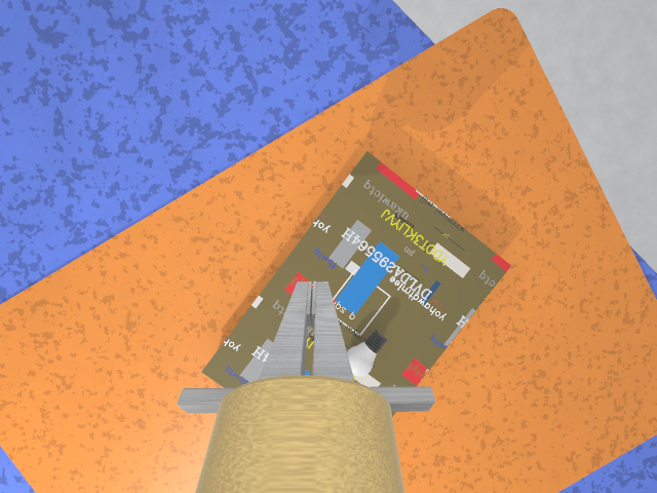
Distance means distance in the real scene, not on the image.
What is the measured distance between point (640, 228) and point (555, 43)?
0.712m

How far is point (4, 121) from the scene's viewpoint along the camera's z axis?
7.84 inches

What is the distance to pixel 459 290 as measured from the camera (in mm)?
199

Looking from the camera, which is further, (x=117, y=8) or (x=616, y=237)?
(x=616, y=237)

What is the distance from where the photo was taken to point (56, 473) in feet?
0.710

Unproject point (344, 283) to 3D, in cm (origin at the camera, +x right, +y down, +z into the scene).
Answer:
(1.2, 2.8, 19.5)

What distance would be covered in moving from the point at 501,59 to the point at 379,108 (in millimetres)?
105

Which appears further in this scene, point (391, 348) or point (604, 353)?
point (604, 353)

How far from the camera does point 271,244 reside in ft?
0.689

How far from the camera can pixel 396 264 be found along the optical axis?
19.6 cm

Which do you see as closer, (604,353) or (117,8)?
(117,8)

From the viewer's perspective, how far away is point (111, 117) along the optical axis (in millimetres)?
202

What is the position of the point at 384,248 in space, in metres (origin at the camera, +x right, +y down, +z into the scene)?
(0.042, 0.001, 0.194)

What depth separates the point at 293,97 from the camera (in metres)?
0.205

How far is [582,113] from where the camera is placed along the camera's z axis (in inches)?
35.13

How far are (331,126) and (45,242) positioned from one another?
0.245 metres

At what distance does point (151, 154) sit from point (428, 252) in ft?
0.750
